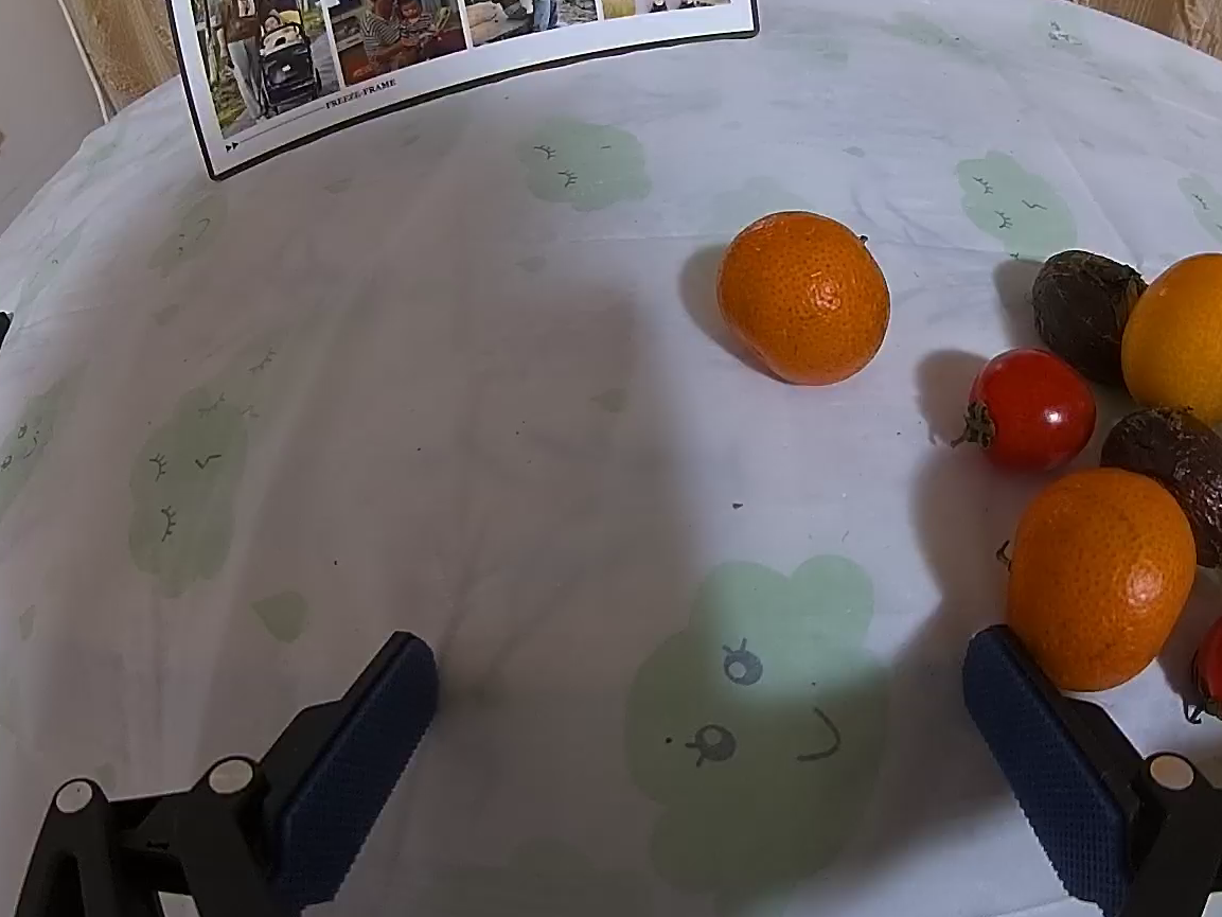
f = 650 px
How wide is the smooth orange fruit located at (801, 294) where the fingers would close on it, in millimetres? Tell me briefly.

About 39 millimeters.

